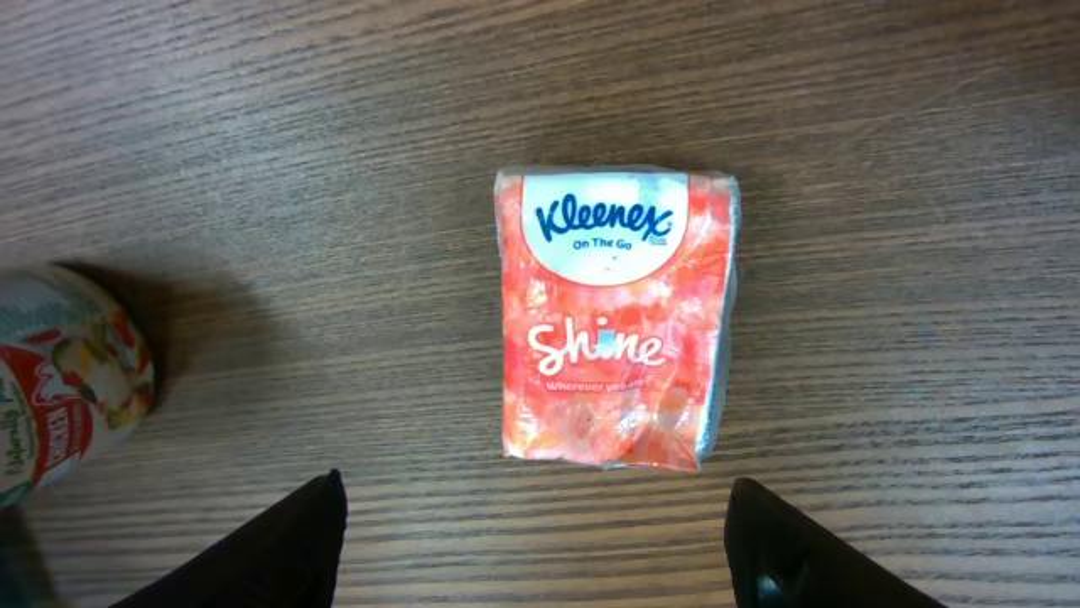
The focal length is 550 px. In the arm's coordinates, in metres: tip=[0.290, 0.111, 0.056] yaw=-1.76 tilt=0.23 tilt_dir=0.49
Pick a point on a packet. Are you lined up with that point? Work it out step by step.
Packet: pixel (616, 233)
Spot straight below the gripper: (560, 402)
Gap right in the picture ≈ 0.012 m
Gap up in the picture ≈ 0.042 m
Picture right, in the arm's axes = (cos(yaw), sin(yaw)) = (cos(-1.76), sin(-1.76)) = (-0.188, -0.982)
Picture up, in the arm's axes = (-sin(yaw), cos(yaw)) = (0.982, -0.188)
Move = gap right × picture right + gap up × picture up = 0.012 × (-0.188, -0.982) + 0.042 × (0.982, -0.188) = (0.039, -0.020) m
Goal = tip + move = (0.290, 0.111) + (0.039, -0.020) = (0.329, 0.091) m
Length of the move = √(0.039² + (-0.020)²) = 0.044 m
Lined up (within 0.02 m)? 0.044 ≥ 0.02, so no
